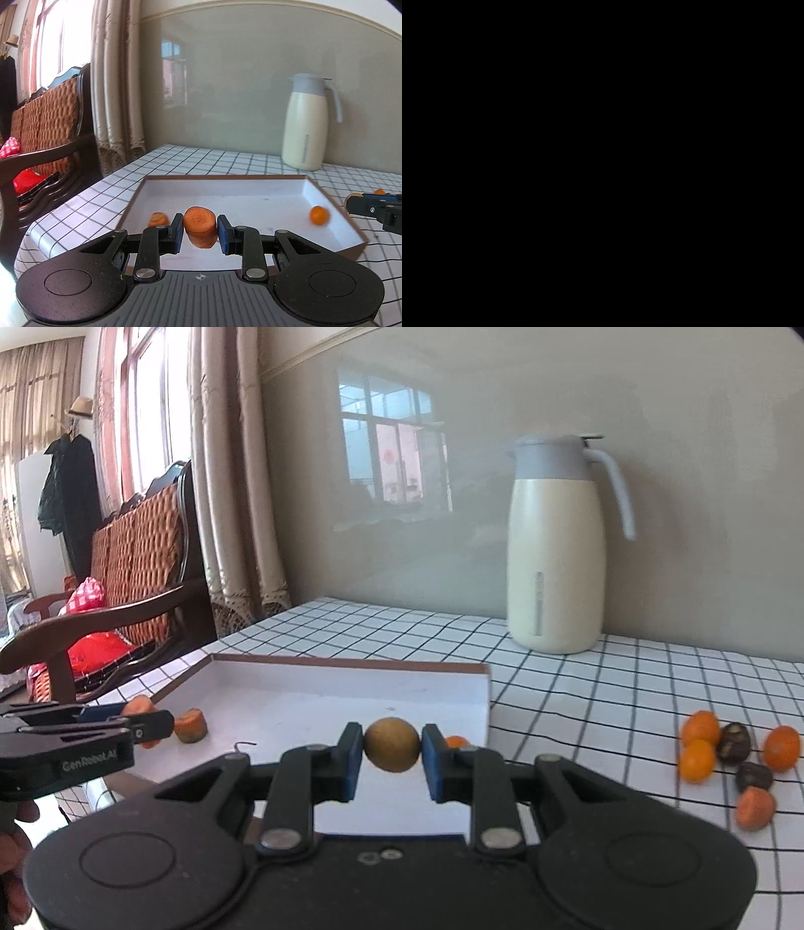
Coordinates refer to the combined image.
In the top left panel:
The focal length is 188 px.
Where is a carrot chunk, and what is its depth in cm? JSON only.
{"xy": [200, 228], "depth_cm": 13.6}
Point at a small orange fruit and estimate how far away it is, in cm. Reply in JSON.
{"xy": [318, 215], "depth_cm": 26.2}
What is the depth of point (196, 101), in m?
0.640
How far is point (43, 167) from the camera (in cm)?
78.7
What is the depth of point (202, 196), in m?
0.364
